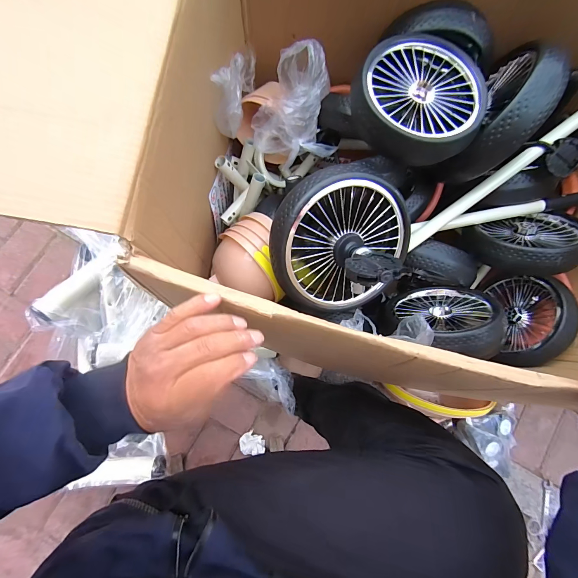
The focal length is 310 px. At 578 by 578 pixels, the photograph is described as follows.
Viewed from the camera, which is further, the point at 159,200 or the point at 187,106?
the point at 187,106

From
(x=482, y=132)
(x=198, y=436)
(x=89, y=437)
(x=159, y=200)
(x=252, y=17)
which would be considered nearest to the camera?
(x=89, y=437)

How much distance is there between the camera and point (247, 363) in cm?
26.2

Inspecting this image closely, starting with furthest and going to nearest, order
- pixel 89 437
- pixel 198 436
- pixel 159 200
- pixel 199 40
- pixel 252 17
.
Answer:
pixel 198 436 > pixel 252 17 > pixel 199 40 > pixel 159 200 > pixel 89 437

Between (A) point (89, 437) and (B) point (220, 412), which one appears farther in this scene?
(B) point (220, 412)

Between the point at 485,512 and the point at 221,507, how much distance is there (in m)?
0.286

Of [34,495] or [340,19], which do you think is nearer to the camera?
[34,495]

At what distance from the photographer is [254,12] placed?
539mm

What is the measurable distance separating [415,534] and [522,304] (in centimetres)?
55.7

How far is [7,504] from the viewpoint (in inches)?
8.68

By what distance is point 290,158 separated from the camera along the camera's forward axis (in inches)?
23.69

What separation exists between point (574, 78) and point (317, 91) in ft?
1.550

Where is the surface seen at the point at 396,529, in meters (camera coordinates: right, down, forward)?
(0.119, 0.265, 0.337)

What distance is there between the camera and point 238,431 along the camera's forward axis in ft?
2.514

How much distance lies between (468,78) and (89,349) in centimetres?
77.9

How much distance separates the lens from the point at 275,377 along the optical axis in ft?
2.145

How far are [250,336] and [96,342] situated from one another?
432 millimetres

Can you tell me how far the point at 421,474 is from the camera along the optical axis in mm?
367

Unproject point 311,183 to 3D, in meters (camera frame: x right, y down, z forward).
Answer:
(0.033, -0.152, 0.441)

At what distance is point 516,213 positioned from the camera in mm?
631

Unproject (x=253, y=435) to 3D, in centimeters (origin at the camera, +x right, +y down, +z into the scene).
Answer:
(-8.8, 36.7, 76.3)

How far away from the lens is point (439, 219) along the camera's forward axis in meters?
0.582
